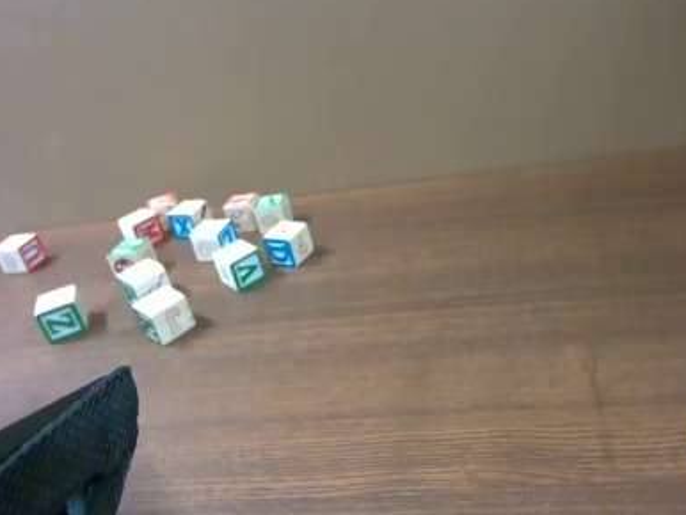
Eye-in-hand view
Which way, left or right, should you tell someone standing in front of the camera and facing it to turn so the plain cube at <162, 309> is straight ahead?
right
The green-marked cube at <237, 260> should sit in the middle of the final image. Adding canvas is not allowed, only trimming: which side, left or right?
right
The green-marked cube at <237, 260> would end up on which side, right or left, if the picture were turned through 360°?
left
